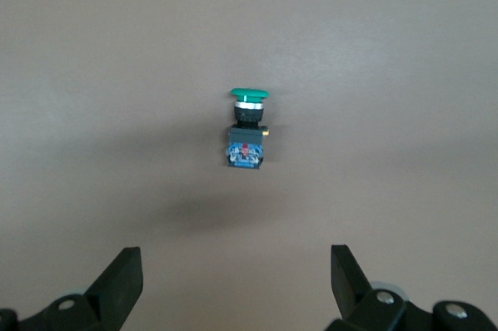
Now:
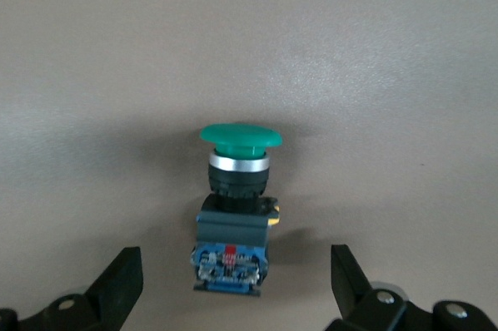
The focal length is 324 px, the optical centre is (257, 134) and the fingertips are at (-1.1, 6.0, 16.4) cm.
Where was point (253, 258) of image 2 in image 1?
[256, 150]
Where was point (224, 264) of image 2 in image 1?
[242, 153]
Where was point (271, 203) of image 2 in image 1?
[265, 128]
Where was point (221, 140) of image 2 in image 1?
[241, 93]
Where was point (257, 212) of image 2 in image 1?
[258, 129]
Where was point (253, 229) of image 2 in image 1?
[256, 136]
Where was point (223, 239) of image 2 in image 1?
[242, 141]
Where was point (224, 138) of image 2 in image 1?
[242, 93]
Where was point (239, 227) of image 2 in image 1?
[249, 135]
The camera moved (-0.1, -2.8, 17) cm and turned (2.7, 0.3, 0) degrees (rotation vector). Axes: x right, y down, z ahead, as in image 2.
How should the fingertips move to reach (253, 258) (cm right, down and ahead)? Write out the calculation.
In image 1: (256, 150)
Lens distortion: small
With the camera's turn undone = (256, 150) rotated by (-2.7, -0.3, 0) degrees = (254, 165)
Shift in y = 165 - 258 = -93 px
Pixels from centre = 165 - 134 = 31 px
Depth = (focal length * move down - pixels from centre * move ahead) / shift = (324 * (-2.8) - 31 * 17) / (-93) = (-907.2 - 527) / (-93) = -1434.2 / (-93) = 15.4 cm
Right of the camera = (x - centre x) * depth / focal length = (253 - 257) * 15.4 / 324 = -0.2 cm
Down from the camera = (y - centre y) * depth / focal length = (258 - 134) * 15.4 / 324 = 5.9 cm
From the fingertips = (right, down, depth) - fingertips = (-0.2, 5.9, 15.4) - (-1.1, 6.0, 16.4) = (0.9, -0.1, -1.0) cm
Would closing now pinch that exact spot? yes
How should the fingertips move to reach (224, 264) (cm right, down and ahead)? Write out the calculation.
In image 1: (242, 153)
Lens distortion: small
With the camera's turn undone = (242, 153) rotated by (-2.7, -0.3, 0) degrees = (240, 168)
Shift in y = 168 - 264 = -96 px
Pixels from centre = 168 - 134 = 34 px
Depth = (focal length * move down - pixels from centre * move ahead) / shift = (324 * (-2.8) - 34 * 17) / (-96) = (-907.2 - 578) / (-96) = -1485.2 / (-96) = 15.5 cm
Right of the camera = (x - centre x) * depth / focal length = (224 - 257) * 15.5 / 324 = -1.6 cm
Down from the camera = (y - centre y) * depth / focal length = (264 - 134) * 15.5 / 324 = 6.2 cm
From the fingertips = (right, down, depth) - fingertips = (-1.6, 6.2, 15.5) - (-1.1, 6.0, 16.4) = (-0.5, 0.2, -0.9) cm
Would closing now pinch that exact spot? yes
